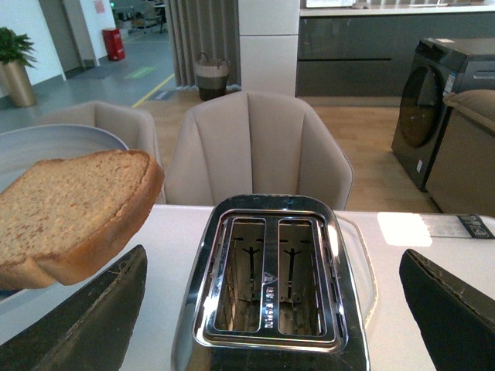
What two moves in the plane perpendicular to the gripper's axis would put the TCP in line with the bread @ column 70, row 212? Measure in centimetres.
Left 12.0 centimetres and down 4.0 centimetres.
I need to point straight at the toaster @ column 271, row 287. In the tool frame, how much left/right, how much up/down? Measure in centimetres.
Right 1.3 centimetres and down 14.5 centimetres.
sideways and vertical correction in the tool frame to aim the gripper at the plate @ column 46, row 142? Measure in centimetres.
Left 20.4 centimetres and down 4.0 centimetres.
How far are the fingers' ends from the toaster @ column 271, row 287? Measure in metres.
0.188 metres.
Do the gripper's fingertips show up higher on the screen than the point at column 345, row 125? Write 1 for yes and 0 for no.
0.
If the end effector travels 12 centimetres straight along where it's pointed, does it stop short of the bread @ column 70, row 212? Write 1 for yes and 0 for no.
0
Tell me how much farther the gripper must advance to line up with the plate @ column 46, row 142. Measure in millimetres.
204 millimetres.
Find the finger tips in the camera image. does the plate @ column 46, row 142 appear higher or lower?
Higher.
